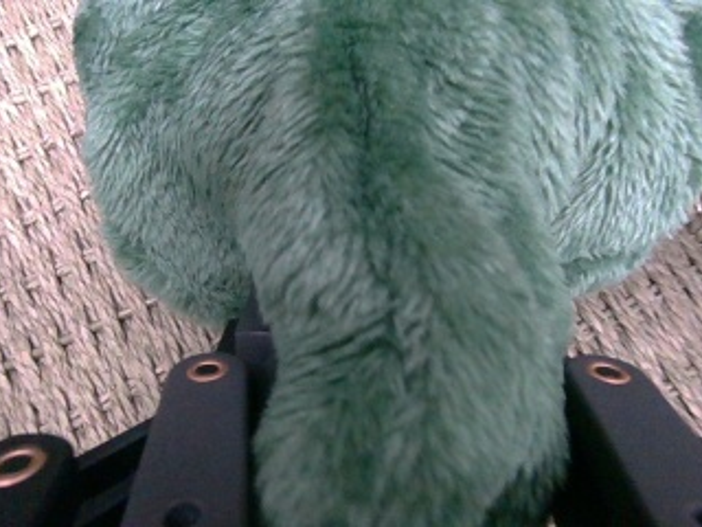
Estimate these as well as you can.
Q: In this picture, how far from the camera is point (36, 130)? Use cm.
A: Approx. 18.2 cm
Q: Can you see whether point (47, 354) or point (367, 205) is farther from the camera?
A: Point (47, 354)
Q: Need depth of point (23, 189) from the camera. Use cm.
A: Approx. 17.6 cm
